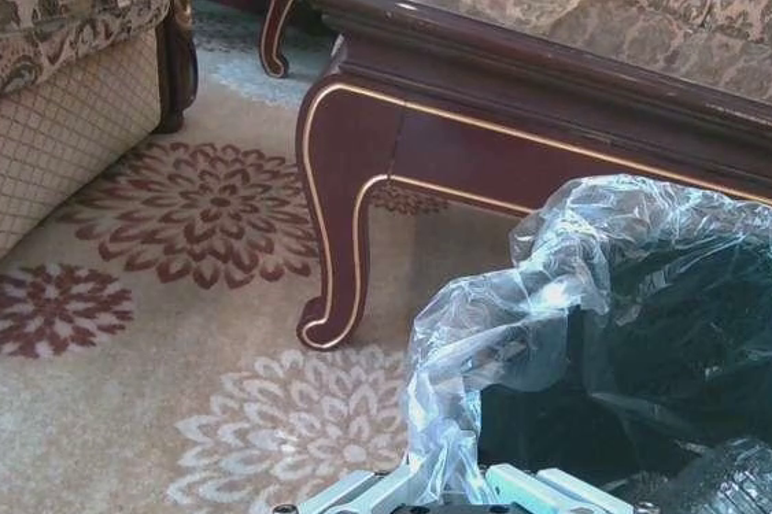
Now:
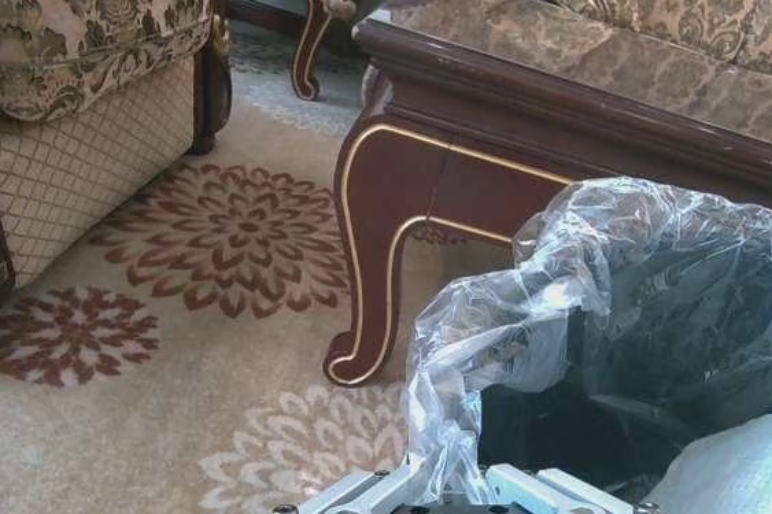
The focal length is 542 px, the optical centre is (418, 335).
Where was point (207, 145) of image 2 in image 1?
[176, 124]
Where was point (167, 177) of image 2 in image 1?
[136, 155]
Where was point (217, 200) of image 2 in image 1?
[187, 177]
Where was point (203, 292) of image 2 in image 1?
[176, 265]
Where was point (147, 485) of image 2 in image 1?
[126, 447]
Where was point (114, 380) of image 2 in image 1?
[90, 350]
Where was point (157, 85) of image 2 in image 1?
[118, 60]
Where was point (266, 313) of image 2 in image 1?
[240, 283]
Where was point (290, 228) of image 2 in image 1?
[261, 202]
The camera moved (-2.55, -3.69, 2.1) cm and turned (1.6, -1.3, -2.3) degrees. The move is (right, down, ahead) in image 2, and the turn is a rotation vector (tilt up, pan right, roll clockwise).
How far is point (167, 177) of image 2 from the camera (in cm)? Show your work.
In image 1: (136, 155)
Lens distortion: small
Corrected for the turn = (136, 155) rotated by (-1.6, 1.3, 2.3) degrees = (161, 163)
Shift in y = 163 - 177 = -14 px
Pixels from centre = 163 - 335 = -172 px
Depth = (focal length · move down - pixels from centre · move ahead) / shift = (542 · (-3.69) - (-172) · 2.1) / (-14) = (-1999.98 - (-361.2)) / (-14) = -1638.78 / (-14) = 117.1 cm
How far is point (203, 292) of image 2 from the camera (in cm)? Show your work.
In image 1: (176, 265)
Lens distortion: small
Corrected for the turn = (176, 265) rotated by (-1.6, 1.3, 2.3) degrees = (194, 272)
Shift in y = 272 - 292 = -20 px
Pixels from centre = 272 - 335 = -63 px
Depth = (focal length · move down - pixels from centre · move ahead) / shift = (542 · (-3.69) - (-63) · 2.1) / (-20) = (-1999.98 - (-132.3)) / (-20) = -1867.68 / (-20) = 93.4 cm
